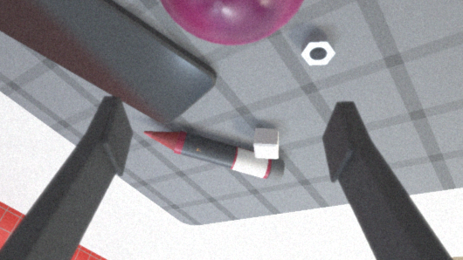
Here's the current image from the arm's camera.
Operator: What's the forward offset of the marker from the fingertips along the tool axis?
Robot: About 62 millimeters, forward only.
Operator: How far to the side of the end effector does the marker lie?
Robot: Should be 4 millimeters left.
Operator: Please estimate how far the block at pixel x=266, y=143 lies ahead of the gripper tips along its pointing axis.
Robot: Approximately 59 millimeters.
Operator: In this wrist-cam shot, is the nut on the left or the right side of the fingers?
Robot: Right.
